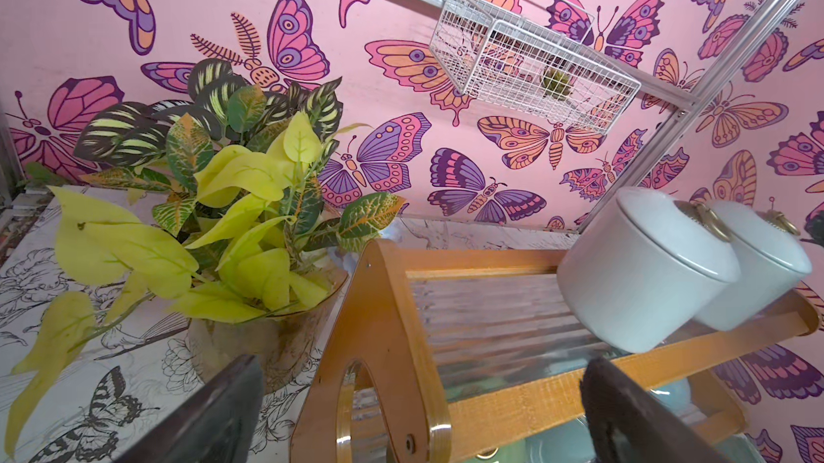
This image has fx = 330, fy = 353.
left or right to line up w/ the white canister near column 646, row 265? Right
how far do the fingers have to go forward to get to the white canister near column 646, row 265
Answer in m. No need to be exact. 0.08 m
